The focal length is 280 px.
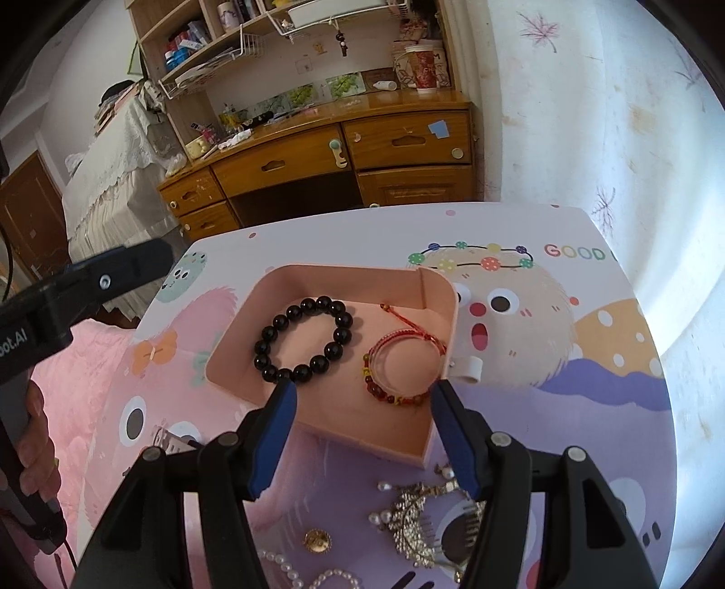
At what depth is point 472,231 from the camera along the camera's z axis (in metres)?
0.288

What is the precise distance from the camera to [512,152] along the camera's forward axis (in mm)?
318

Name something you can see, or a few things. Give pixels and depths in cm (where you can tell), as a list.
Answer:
- pink tray (316, 421)
- black bead bracelet (302, 340)
- red bead bracelet (401, 367)
- desk (566, 399): 15.6 cm
- gold brooch (415, 520): 13.4 cm
- pearl strand (297, 584)

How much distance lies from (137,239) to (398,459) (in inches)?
55.53

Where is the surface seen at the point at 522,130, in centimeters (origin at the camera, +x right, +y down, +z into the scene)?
(22.4, -25.6, 28.0)

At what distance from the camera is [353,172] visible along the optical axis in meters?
0.743

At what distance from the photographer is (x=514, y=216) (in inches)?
11.46

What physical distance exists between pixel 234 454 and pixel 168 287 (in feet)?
1.435

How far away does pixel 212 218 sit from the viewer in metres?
0.946

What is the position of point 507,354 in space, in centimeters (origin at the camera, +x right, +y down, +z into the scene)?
(11.1, 3.3, 19.2)

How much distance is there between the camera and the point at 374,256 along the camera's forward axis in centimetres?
29.7

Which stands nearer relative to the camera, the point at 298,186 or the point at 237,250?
the point at 237,250

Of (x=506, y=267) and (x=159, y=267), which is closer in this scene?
(x=159, y=267)

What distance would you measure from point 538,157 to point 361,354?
1.210 ft

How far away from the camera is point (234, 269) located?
35.2cm

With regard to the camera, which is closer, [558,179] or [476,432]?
[476,432]

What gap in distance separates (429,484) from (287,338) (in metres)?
0.173

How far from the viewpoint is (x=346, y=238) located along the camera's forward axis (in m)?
0.329
